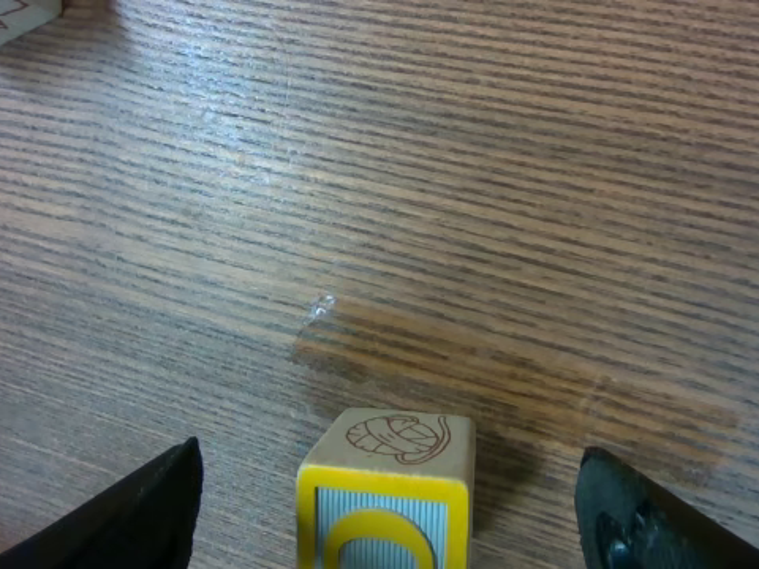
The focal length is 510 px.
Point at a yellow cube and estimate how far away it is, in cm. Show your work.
Pixel: (385, 484)
Endpoints: (298, 488), (472, 488)
Apparent span = 472 - 298 = 174 px
Real span: about 2.9 cm
Depth = focal length * real span / apparent span = 510 * 2.9 / 174 = 8.5 cm
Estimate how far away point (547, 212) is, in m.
0.103
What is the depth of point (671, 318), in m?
0.101
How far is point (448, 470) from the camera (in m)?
0.084
